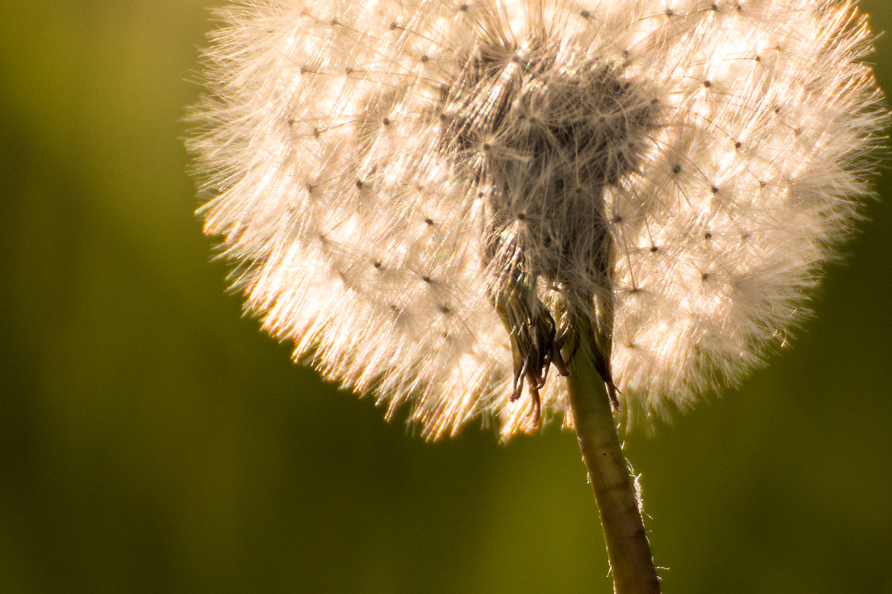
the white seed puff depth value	8.4 centimeters
